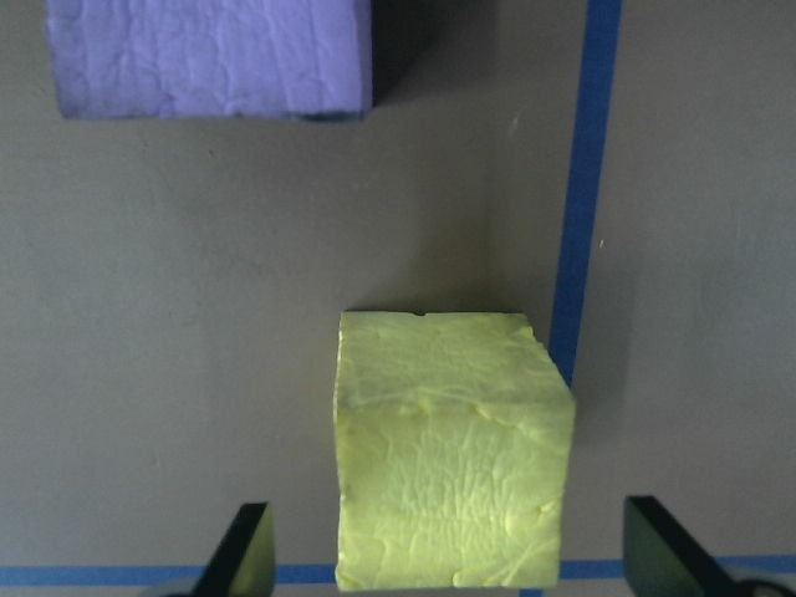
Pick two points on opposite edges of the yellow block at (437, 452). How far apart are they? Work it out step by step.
True size ≈ 5.8 cm
Edges: (336, 452), (569, 452)
Size in the image = 569 − 336 = 233 px
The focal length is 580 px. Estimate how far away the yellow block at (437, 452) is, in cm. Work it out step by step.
Depth = focal length × true size / size in the image = 580 × 5.8 / 233 = 14.4 cm
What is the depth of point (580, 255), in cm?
19.2
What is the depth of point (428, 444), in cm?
14.3
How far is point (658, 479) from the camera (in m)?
0.225
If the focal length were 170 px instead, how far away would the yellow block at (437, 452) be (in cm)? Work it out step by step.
Depth = focal length × true size / size in the image = 170 × 5.8 / 233 = 4.2 cm
